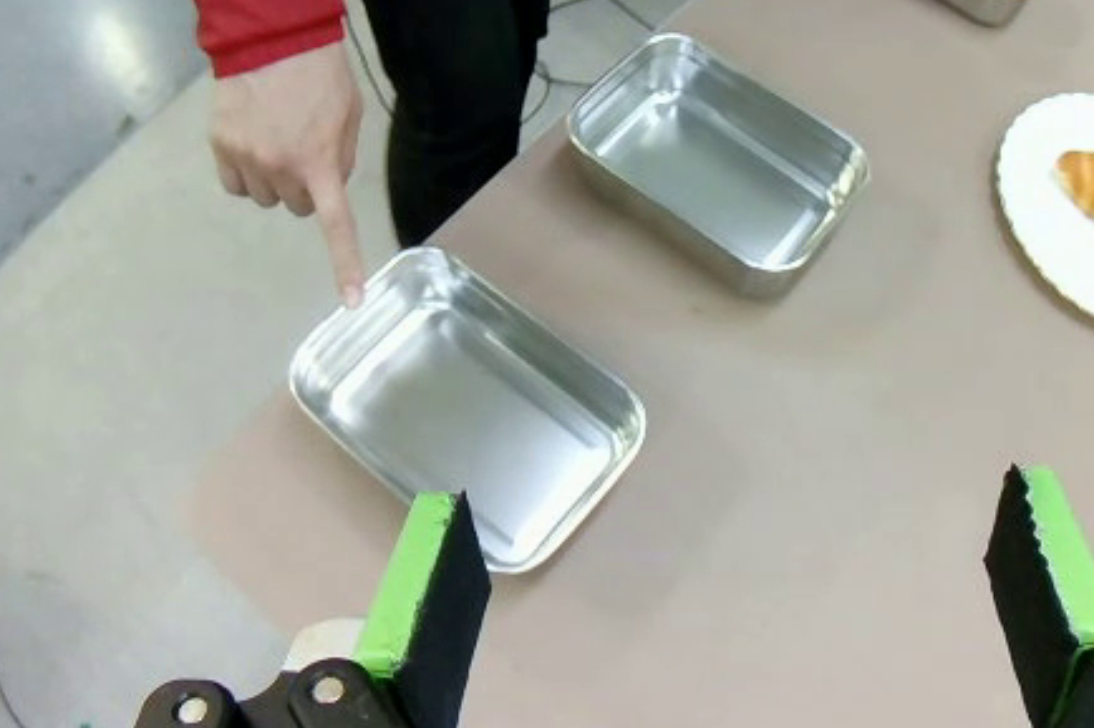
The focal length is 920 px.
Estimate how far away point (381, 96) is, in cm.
175.7
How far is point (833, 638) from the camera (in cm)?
49.7
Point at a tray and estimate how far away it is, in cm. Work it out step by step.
Pixel: (444, 386)
Opposite edges: (397, 490), (534, 319)
Size in the image = sqrt((534 - 397)**2 + (490 - 319)**2) = 219 px
Real size ~ 12.8 cm
Depth = focal length * real size / size in the image = 920 * 12.8 / 219 = 53.8 cm
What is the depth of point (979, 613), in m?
0.51
